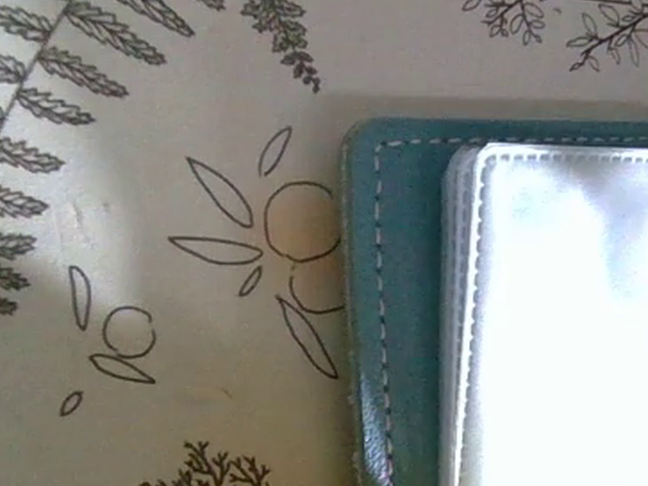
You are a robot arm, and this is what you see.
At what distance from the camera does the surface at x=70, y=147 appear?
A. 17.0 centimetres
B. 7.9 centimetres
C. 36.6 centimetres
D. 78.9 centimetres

B.

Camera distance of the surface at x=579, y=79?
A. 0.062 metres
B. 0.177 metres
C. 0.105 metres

C.

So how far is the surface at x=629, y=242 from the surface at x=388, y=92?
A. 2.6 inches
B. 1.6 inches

B.

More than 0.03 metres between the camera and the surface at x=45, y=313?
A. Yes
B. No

A.

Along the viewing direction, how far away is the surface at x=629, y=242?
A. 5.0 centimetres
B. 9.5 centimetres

B.

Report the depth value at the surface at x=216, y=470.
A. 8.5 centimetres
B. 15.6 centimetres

A.

